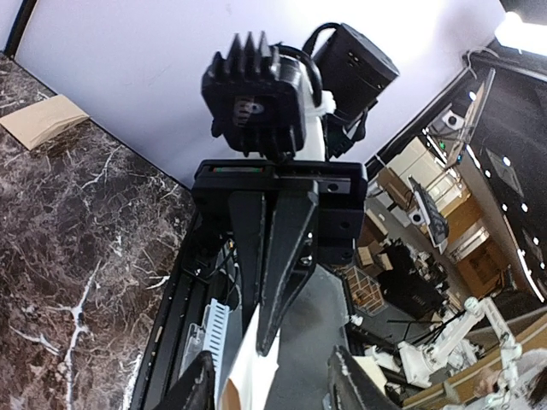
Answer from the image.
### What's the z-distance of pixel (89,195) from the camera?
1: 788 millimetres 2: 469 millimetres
2

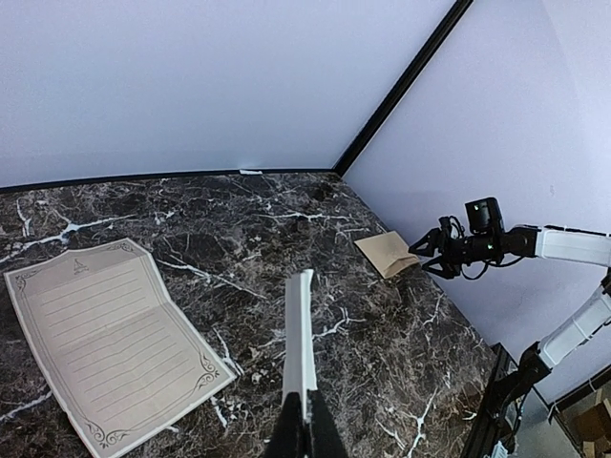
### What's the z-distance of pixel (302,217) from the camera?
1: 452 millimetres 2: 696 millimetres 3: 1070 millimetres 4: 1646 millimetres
2

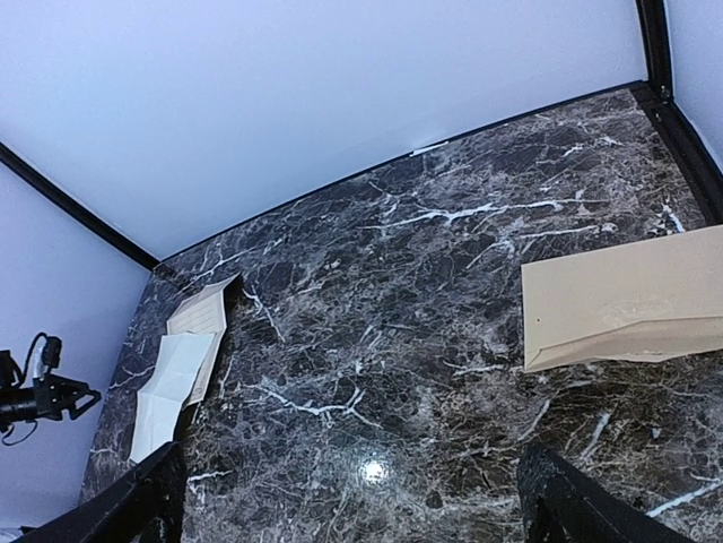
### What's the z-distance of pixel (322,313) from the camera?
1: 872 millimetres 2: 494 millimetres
2

